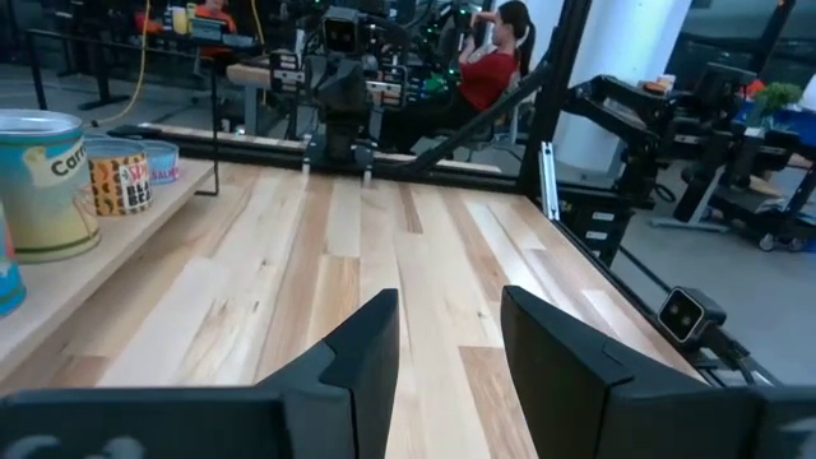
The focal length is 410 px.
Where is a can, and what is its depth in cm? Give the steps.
Pixel: (46, 195)
Edges: (32, 110), (57, 259)
Apparent span = √((57 - 32)² + (259 - 110)²) = 151 px
Real span ≈ 11.2 cm
Distance from the camera = focal length · real span / apparent span = 410 · 11.2 / 151 = 30.4 cm
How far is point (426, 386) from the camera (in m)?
0.322
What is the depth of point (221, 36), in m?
2.976
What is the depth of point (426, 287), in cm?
45.2
